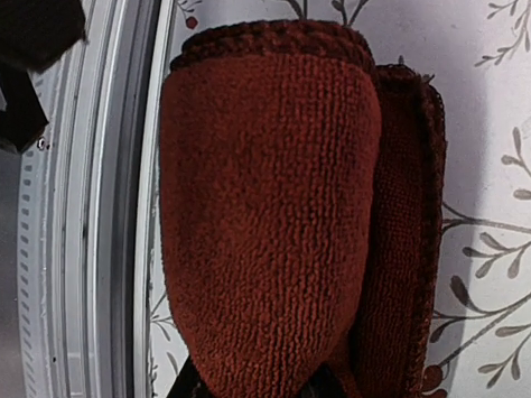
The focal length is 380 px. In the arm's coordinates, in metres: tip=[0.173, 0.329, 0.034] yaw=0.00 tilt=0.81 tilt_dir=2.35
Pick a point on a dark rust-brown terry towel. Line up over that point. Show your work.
Dark rust-brown terry towel: at (270, 122)
Where the gripper would land: (256, 360)
Offset right in the image ≈ 0.022 m
Offset up in the image ≈ 0.057 m
Image right, in the arm's axes = (cos(yaw), sin(yaw)) = (cos(0.00), sin(0.00)) = (1.000, 0.000)
Image up, in the arm's axes = (-sin(yaw), cos(yaw)) = (0.000, 1.000)
Move = offset right × image right + offset up × image up = 0.022 × (1.000, 0.000) + 0.057 × (0.000, 1.000) = (0.022, 0.057) m
Target = tip + move = (0.173, 0.329) + (0.022, 0.057) = (0.195, 0.386) m
Length of the move = √(0.022² + 0.057²) = 0.061 m
Lined up before moving (within 0.02 m)? 0.061 ≥ 0.02, so no
